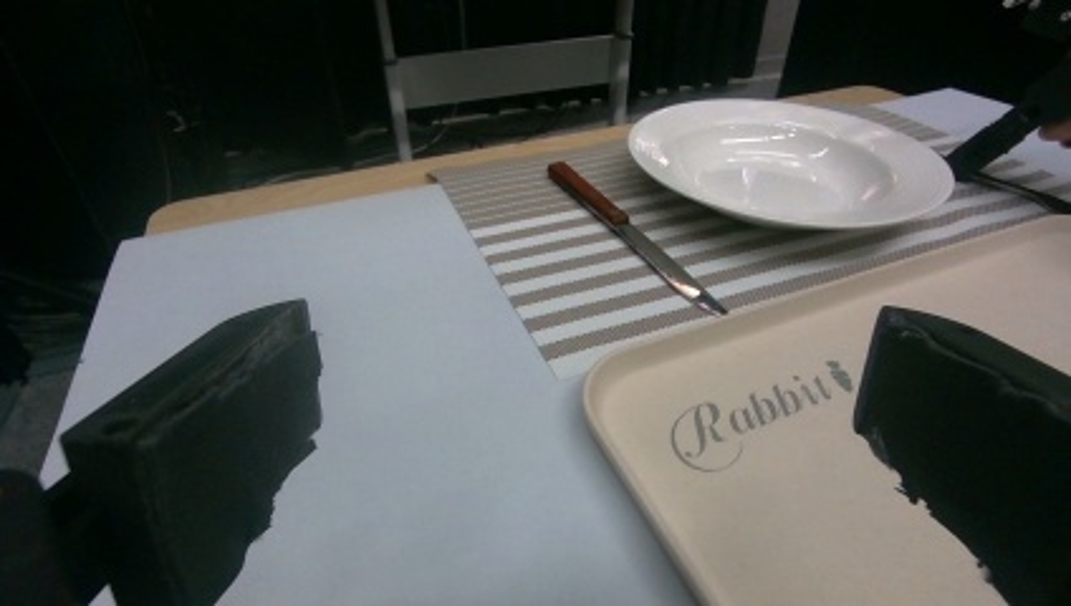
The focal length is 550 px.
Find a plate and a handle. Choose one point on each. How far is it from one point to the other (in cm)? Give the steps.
Plate: at (789, 165), depth ≈ 43.1 cm
Handle: at (564, 175), depth ≈ 41.4 cm
Difference in the image plane ≈ 17.9 cm
Depth difference = 43.1 - 41.4 = 1.7 cm
Total distance = sqrt(difference in the image plane^2 + depth difference^2) = sqrt(17.9^2 + 1.7^2) = 18.0 cm
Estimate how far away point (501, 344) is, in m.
0.282
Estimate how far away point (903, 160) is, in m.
0.384
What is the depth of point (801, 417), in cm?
23.9
